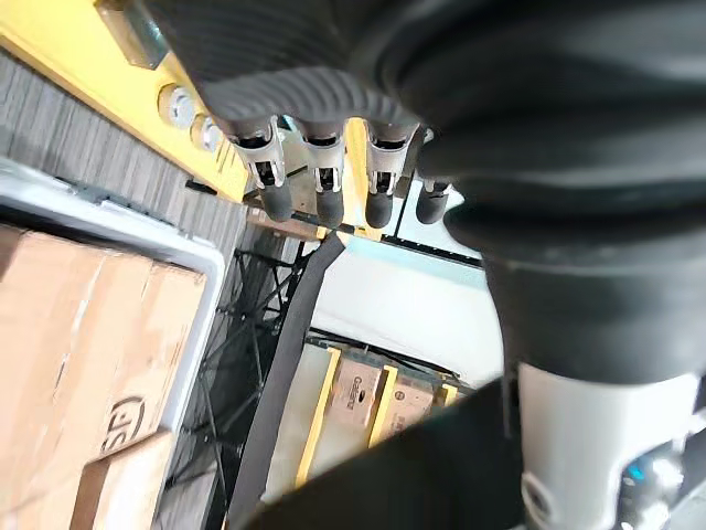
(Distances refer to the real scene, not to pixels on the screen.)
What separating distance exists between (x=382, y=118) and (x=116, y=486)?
1.920ft

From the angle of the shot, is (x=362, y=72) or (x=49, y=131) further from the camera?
(x=49, y=131)

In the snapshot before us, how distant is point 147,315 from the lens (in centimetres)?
42.4

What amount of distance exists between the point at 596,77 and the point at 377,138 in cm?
7.7

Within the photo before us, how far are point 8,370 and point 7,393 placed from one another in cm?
2.1

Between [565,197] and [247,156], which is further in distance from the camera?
[247,156]

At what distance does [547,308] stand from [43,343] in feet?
1.260

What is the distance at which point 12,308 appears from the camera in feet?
0.802

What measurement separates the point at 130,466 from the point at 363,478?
54.5 cm

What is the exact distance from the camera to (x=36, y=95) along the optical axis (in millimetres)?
642

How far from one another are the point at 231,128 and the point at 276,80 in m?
0.041

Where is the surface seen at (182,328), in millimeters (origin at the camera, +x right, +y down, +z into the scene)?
(-280, 83, 516)

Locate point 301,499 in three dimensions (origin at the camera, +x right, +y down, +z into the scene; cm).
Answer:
(-1.5, 5.5, 8.1)

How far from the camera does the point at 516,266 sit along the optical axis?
0.182 ft

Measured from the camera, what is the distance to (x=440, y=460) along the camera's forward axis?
0.245 ft

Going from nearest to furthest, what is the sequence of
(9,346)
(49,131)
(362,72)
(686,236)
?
(686,236) → (362,72) → (9,346) → (49,131)

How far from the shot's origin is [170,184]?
107.7 centimetres

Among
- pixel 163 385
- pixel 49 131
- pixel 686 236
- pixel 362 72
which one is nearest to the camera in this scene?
pixel 686 236

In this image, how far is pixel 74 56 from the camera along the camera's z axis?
517 mm

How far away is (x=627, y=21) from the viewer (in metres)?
0.038

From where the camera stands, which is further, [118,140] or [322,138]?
[118,140]

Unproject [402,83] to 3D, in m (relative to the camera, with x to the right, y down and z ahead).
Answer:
(0.007, -0.035, 0.060)

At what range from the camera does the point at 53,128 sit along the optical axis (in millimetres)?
692
